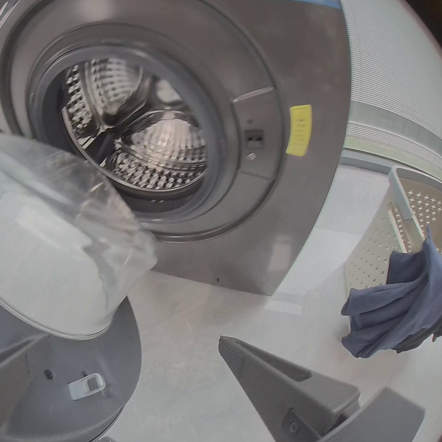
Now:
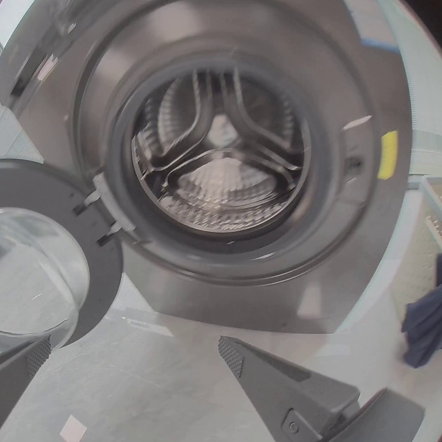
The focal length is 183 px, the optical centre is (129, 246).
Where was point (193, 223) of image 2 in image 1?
[132, 181]
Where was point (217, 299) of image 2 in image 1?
[154, 251]
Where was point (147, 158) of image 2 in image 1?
[100, 116]
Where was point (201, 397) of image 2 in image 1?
[145, 336]
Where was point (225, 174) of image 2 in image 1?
[174, 134]
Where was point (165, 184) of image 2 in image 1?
[119, 140]
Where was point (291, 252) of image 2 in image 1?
[201, 215]
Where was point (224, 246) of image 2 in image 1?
[151, 205]
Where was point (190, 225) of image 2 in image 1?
[127, 183]
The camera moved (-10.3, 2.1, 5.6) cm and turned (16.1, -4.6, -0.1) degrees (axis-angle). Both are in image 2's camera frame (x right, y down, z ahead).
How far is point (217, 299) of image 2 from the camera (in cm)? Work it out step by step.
In image 1: (154, 251)
Lens distortion: too large to triangulate
Depth by eye ≈ 40.0 cm
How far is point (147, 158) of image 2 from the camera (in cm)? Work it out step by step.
In image 1: (100, 116)
Lens distortion: too large to triangulate
Depth by eye ≈ 55.5 cm
